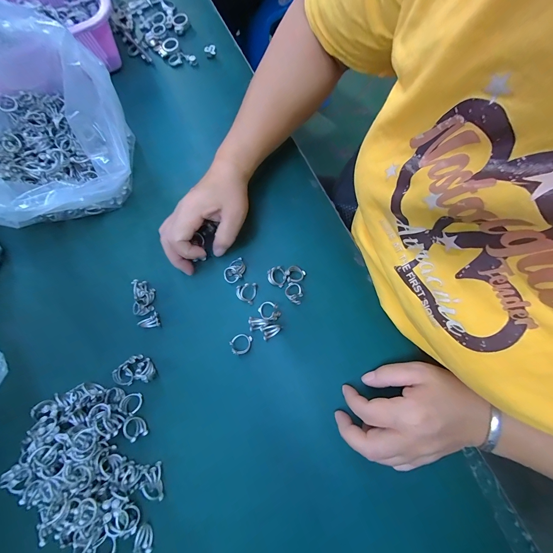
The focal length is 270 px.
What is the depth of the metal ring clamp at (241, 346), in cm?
30.5
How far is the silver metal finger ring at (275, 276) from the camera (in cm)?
31.7
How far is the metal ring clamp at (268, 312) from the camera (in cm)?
30.8
